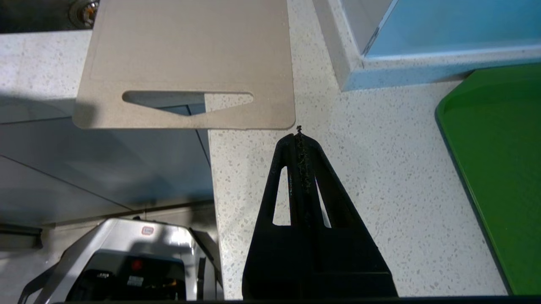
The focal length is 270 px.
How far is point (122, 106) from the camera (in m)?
0.313
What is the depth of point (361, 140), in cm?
32.6
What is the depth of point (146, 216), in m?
1.124
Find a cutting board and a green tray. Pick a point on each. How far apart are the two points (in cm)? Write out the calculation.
Cutting board: at (184, 45), depth ≈ 34.7 cm
Green tray: at (489, 111), depth ≈ 35.8 cm
Gap across the image ≈ 40.7 cm
Depth gap = 35.8 - 34.7 = 1.1 cm
Distance = √(gap across the image² + depth gap²) = √(40.7² + 1.1²) = 40.7 cm
